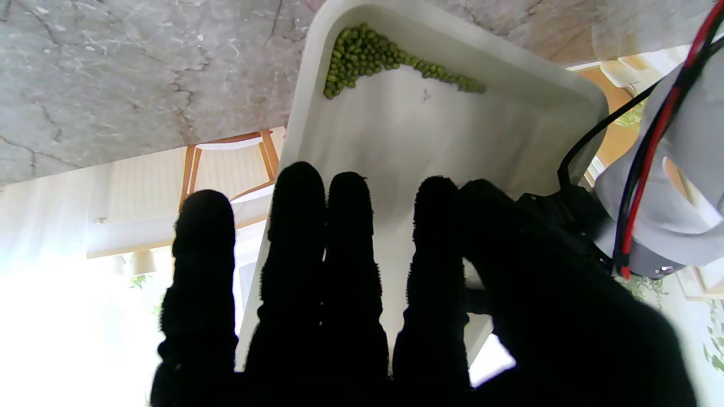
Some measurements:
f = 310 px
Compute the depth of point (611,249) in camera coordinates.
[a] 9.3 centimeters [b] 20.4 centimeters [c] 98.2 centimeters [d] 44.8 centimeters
b

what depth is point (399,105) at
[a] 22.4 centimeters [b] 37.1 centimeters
a

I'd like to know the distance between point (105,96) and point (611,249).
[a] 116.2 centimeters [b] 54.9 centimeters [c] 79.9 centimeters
b

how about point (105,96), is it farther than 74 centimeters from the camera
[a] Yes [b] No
b

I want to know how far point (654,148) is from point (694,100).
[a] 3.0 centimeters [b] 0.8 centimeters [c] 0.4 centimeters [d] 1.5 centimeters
a

